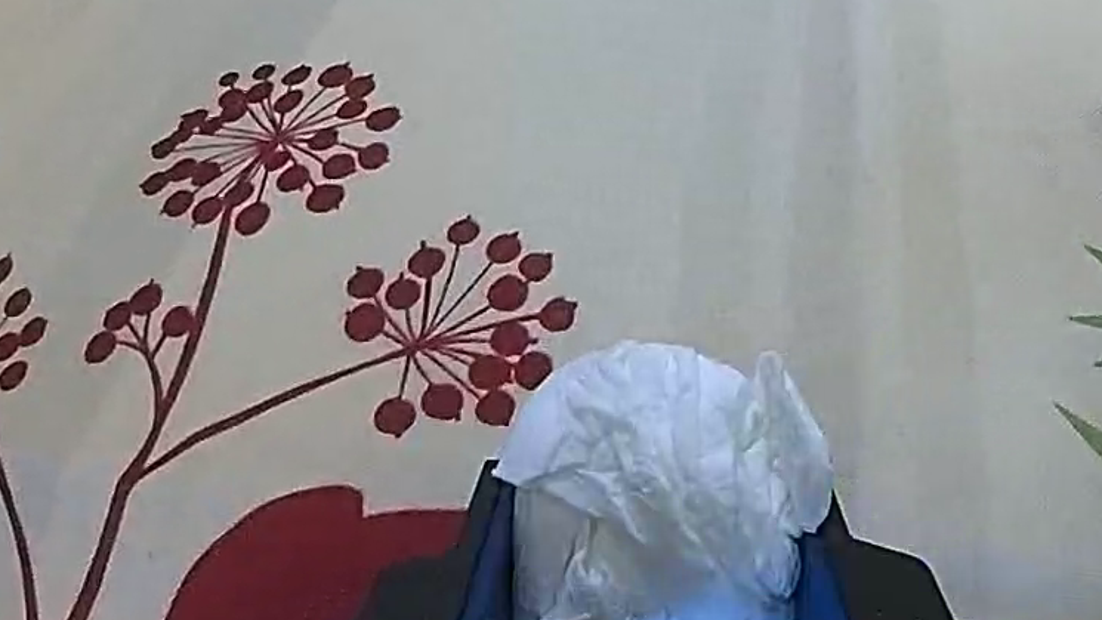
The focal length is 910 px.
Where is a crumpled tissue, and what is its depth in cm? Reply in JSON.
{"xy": [666, 503], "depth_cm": 9.7}
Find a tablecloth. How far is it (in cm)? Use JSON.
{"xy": [710, 37], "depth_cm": 20.3}
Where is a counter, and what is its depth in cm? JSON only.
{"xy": [636, 37], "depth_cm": 20.3}
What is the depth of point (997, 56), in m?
0.20
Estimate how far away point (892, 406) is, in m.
0.14
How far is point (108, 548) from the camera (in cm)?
12.1
